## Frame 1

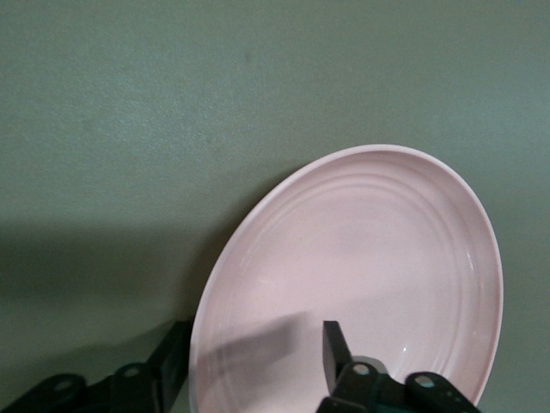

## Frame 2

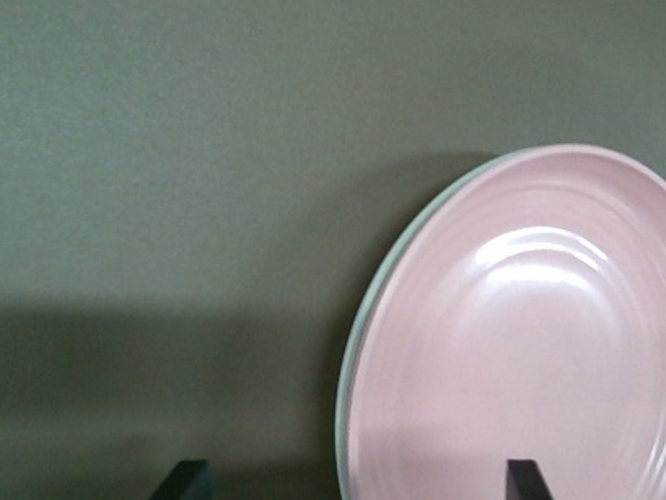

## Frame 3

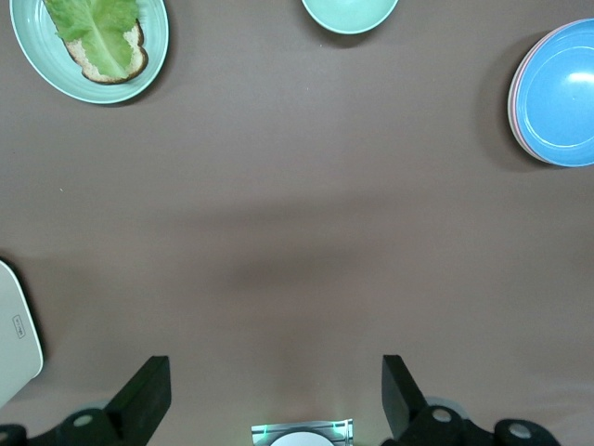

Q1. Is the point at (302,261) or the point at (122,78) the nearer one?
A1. The point at (122,78)

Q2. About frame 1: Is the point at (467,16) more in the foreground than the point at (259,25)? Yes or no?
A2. No

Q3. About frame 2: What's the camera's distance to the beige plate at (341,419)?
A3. 21.0 centimetres

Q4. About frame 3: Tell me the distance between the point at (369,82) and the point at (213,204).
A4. 29.8 centimetres

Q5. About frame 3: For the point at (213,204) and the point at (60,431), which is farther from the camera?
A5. The point at (213,204)

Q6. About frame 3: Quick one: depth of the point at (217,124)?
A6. 53.1 centimetres

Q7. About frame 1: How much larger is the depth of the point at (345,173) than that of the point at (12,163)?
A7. 5.0 centimetres

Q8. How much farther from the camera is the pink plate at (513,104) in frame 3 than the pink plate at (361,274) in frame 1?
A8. 32.6 centimetres

